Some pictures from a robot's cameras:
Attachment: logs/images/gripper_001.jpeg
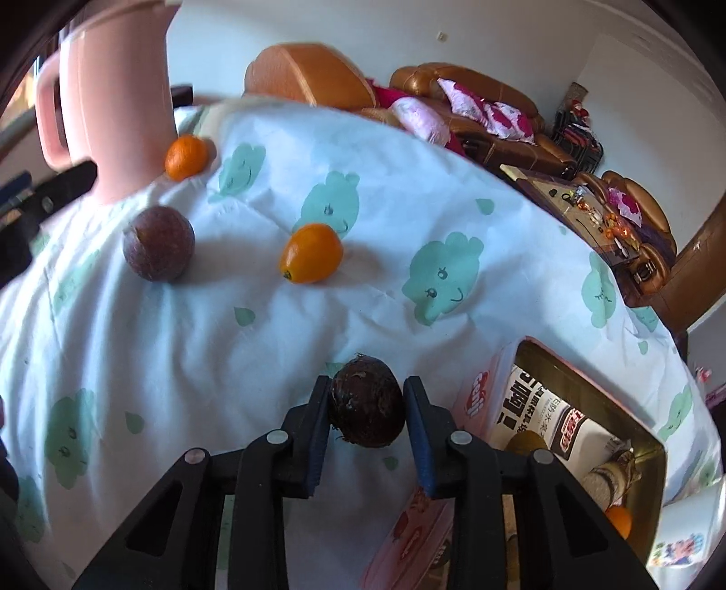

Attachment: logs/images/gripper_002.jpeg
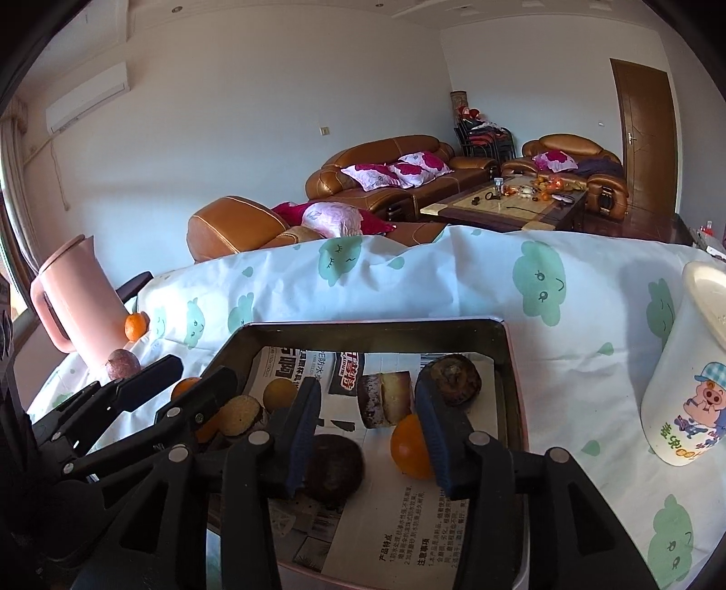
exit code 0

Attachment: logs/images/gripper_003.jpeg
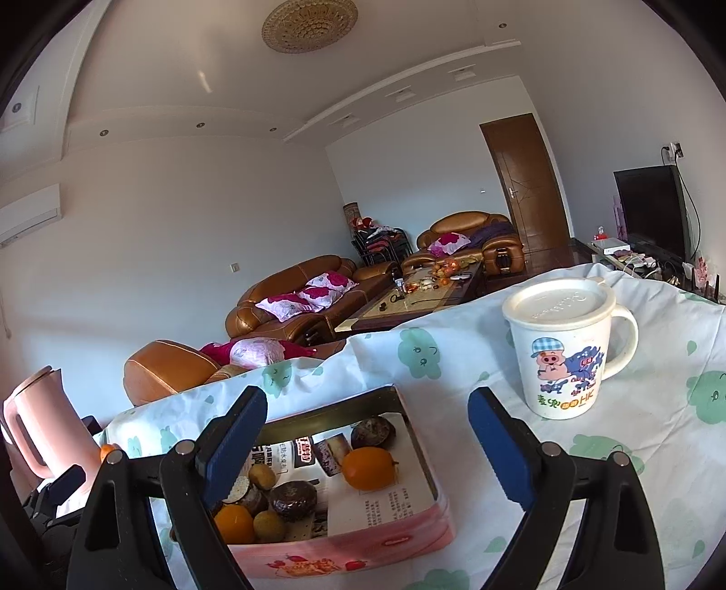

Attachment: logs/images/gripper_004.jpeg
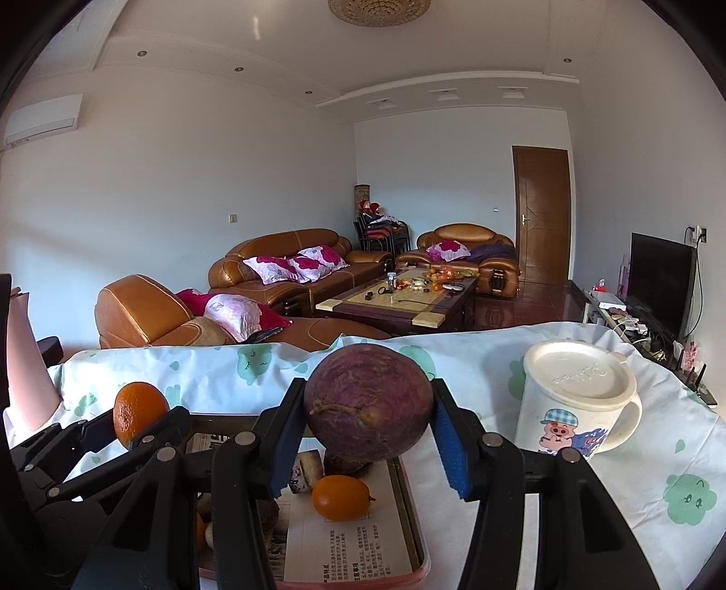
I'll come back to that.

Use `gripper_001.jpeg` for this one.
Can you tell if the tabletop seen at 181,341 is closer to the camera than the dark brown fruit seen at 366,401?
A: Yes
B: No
B: No
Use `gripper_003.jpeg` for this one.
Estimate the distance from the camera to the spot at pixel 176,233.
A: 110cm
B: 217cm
B: 217cm
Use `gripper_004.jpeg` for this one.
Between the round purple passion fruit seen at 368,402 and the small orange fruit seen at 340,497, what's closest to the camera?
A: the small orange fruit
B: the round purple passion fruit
B: the round purple passion fruit
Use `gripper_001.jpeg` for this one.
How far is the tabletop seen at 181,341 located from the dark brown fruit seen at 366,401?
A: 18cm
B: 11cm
B: 11cm
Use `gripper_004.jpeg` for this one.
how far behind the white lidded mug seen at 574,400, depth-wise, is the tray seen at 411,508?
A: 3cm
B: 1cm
A: 3cm
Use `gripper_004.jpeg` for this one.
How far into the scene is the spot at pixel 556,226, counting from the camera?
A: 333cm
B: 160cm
A: 333cm
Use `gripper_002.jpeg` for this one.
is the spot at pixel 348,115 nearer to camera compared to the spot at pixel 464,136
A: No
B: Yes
B: Yes
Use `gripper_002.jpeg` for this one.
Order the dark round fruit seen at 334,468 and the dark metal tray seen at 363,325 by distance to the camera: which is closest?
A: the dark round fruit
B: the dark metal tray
A: the dark round fruit
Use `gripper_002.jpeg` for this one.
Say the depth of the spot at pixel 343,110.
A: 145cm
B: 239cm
B: 239cm
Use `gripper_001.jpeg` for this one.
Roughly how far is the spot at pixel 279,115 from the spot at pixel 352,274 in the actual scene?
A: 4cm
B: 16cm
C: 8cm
B: 16cm
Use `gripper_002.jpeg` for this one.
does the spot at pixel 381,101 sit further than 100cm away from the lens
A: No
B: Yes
B: Yes
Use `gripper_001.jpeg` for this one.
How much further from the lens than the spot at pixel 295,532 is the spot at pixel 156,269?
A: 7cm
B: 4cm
B: 4cm
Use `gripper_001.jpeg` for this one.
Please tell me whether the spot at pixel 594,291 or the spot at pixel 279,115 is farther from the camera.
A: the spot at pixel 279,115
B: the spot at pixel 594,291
A: the spot at pixel 279,115
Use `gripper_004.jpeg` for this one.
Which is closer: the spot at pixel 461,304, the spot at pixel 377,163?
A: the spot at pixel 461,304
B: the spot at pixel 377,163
A: the spot at pixel 461,304
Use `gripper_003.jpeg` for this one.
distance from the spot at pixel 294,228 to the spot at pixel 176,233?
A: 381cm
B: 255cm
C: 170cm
C: 170cm
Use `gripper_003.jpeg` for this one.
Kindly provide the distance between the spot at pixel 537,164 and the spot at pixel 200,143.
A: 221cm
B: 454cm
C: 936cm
B: 454cm
